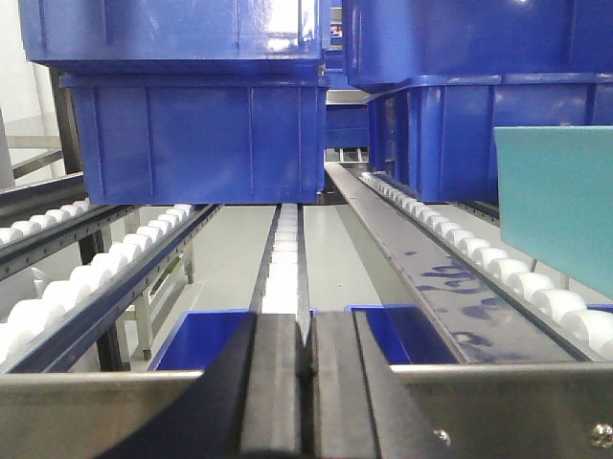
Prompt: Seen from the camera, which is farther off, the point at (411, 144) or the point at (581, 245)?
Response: point at (411, 144)

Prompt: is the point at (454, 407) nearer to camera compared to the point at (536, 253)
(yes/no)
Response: yes

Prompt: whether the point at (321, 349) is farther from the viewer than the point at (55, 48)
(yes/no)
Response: no

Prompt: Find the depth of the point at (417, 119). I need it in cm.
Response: 64.0

